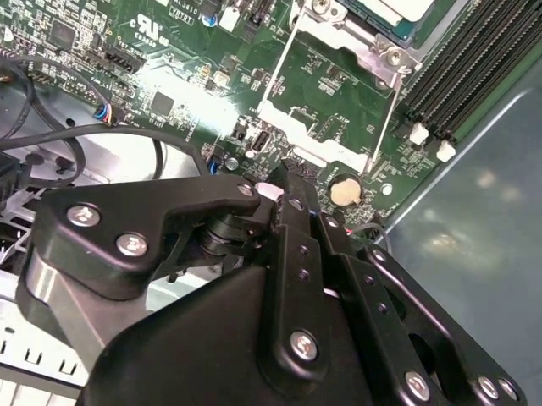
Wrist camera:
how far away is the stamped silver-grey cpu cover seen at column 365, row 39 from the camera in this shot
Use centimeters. around 16.4 cm
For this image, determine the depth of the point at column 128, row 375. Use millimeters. around 50 mm
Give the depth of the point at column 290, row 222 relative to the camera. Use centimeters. around 11.1 cm
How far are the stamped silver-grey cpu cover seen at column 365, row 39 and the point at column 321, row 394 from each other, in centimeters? around 15.9 cm
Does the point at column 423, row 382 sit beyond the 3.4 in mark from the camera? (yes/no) no
